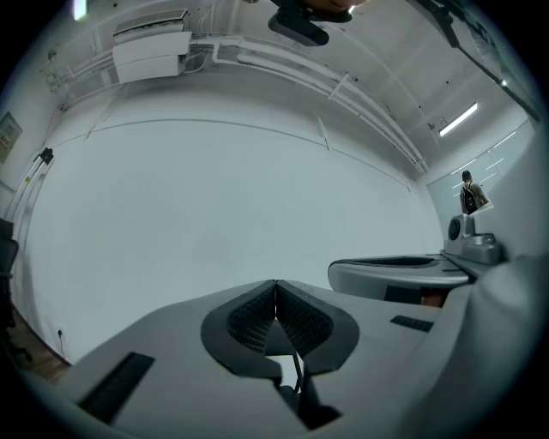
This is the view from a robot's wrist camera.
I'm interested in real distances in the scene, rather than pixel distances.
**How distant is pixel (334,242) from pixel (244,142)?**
922 mm.

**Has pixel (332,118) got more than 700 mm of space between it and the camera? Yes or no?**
Yes.

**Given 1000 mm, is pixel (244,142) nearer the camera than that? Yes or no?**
Yes.

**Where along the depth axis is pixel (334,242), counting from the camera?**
821 mm.

